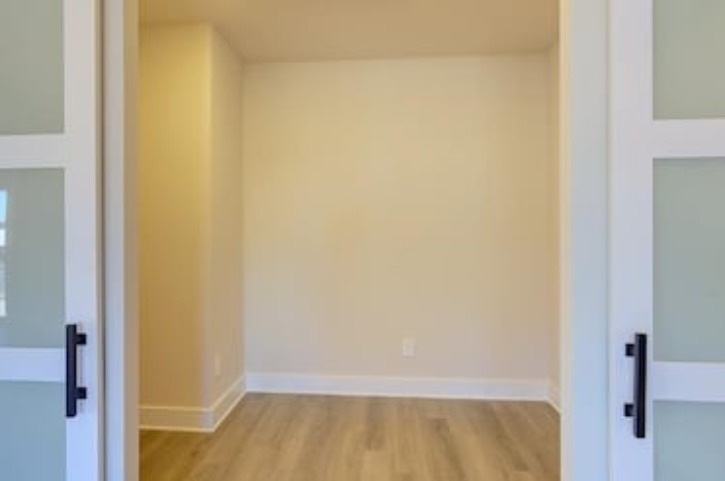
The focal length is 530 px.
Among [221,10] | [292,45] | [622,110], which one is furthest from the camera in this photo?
[292,45]

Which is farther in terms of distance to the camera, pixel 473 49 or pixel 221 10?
pixel 473 49

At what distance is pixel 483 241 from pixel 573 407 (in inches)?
100

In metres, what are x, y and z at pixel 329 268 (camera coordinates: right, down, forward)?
(-0.28, 0.22, 4.22)

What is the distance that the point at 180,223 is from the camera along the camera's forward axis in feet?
11.2

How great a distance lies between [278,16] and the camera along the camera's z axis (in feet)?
10.5

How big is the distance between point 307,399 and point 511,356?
5.23ft

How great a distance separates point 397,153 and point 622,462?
2.92 meters

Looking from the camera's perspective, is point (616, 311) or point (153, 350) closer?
point (616, 311)

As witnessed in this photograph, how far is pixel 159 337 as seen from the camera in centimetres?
342

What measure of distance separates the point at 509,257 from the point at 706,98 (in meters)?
2.64

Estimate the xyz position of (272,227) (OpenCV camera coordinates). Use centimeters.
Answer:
(-74, -11, 422)

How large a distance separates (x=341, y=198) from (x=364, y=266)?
57cm

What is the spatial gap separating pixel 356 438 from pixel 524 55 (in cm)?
303

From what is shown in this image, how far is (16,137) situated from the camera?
163cm

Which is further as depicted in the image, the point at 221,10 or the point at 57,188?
the point at 221,10

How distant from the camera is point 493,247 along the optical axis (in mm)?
4171

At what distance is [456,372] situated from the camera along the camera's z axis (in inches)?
166

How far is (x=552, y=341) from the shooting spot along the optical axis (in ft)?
13.7

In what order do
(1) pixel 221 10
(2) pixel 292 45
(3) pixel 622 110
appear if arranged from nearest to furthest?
(3) pixel 622 110 < (1) pixel 221 10 < (2) pixel 292 45

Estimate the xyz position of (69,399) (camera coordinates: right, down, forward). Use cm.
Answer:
(-92, 50, 160)

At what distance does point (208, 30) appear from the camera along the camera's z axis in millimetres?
3309

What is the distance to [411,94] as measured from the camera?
163 inches
